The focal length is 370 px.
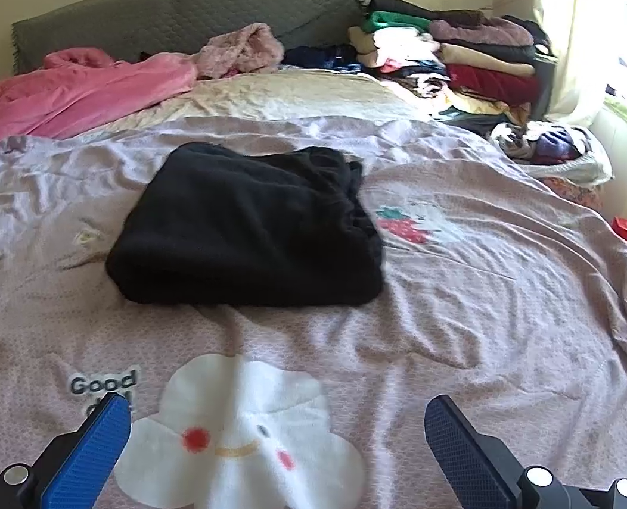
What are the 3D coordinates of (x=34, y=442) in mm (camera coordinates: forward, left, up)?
(143, 159, -104)

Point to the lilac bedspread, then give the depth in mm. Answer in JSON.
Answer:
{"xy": [460, 311], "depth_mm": 247}

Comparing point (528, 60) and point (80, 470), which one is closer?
point (80, 470)

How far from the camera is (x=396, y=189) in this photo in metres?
0.416

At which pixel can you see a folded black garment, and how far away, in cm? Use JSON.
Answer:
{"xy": [248, 228], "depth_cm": 24.7}

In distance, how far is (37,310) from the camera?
231mm

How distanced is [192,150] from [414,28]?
1589 millimetres

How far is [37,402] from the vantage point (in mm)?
163

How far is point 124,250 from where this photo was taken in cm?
21.8

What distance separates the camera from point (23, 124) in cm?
68.0

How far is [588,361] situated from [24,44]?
270.4 cm

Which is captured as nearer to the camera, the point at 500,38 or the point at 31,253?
the point at 31,253

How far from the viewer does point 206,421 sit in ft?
0.576

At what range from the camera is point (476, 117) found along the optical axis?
1480 mm

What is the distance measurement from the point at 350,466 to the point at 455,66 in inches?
68.89

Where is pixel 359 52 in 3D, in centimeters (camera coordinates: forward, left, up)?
(169.7, -26.0, 105.8)

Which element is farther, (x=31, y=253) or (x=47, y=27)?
(x=47, y=27)

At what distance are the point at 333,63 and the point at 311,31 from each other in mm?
297

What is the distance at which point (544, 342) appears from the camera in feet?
0.761
